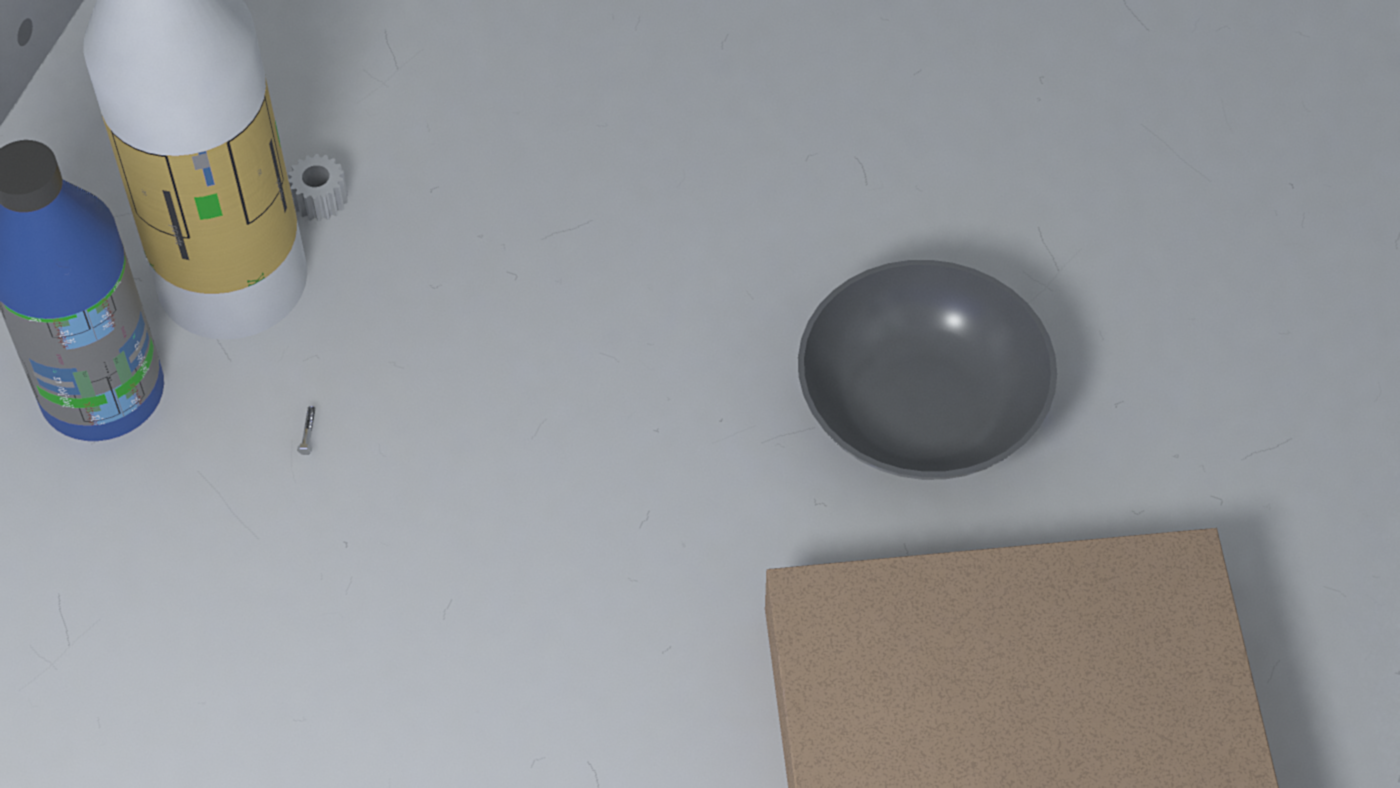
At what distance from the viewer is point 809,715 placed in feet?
3.81

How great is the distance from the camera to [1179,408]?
129.4cm

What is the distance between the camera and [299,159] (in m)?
1.35

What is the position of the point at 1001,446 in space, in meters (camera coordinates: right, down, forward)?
(0.144, 0.025, 1.262)

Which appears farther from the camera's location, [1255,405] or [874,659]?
[1255,405]

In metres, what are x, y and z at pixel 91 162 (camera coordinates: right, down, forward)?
(-0.316, -0.120, 1.375)

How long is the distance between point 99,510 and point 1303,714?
0.57 metres

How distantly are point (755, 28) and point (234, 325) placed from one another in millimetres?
328

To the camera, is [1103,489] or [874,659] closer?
[874,659]

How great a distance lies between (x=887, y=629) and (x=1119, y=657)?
10.4cm

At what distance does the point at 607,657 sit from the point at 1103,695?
22.8cm

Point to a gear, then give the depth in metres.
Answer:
(318, 187), 1.342 metres

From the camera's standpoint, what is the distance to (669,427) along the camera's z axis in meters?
1.29

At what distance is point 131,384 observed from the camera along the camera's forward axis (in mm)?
1261

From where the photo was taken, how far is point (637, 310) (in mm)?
1325

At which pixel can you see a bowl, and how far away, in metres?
(927, 369), 1.302 metres

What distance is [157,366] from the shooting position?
1.29 m

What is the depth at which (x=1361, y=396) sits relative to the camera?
4.257 feet
